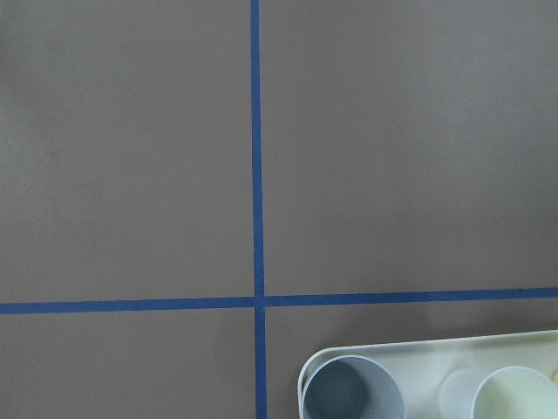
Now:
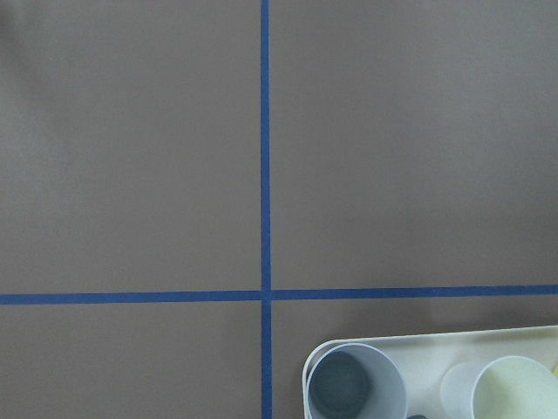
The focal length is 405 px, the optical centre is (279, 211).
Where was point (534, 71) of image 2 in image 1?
[533, 66]
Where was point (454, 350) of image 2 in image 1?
[453, 356]
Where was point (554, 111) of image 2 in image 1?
[555, 108]
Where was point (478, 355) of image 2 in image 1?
[477, 361]
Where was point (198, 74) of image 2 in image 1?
[187, 71]
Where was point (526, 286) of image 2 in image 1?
[525, 289]
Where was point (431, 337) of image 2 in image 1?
[429, 343]
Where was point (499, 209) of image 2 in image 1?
[498, 209]
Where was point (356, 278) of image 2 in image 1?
[352, 282]
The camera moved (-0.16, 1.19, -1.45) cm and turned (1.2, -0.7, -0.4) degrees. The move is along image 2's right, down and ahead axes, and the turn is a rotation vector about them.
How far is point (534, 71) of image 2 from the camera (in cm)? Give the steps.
Same point in image 1: (533, 66)
Lens distortion: small
With the camera's turn undone = (533, 66) rotated by (-1.2, 0.7, 0.4) degrees = (539, 76)
Disparity in x = 539 − 534 = 5 px, too small to triangulate
Estimated depth ≈ 50.0 cm
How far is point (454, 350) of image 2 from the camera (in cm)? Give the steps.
Same point in image 1: (453, 356)
Lens distortion: small
With the camera's turn undone = (453, 356) rotated by (-1.2, 0.7, 0.4) degrees = (459, 368)
Disparity in y = 368 − 350 = 18 px
Pixels from centre = 368 − 211 = 157 px
Depth = (focal length × move down − pixels from centre × move ahead) / disparity = (405 × 1.19 − 157 × (-1.45)) / 18 = (481.95 − (-227.65)) / 18 = 709.6 / 18 = 39.4 cm
